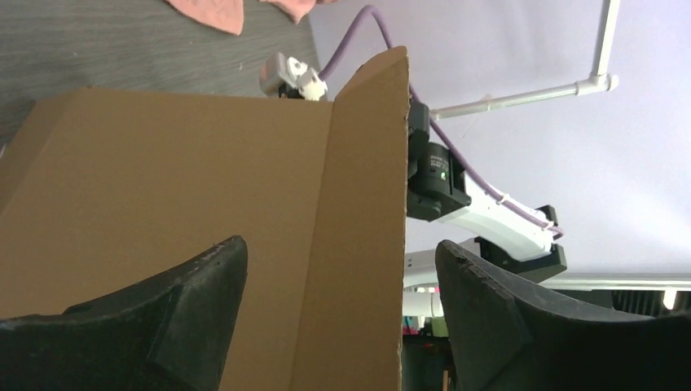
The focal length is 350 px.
* **the cardboard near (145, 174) distance (gripper tips) (meters):** 0.135
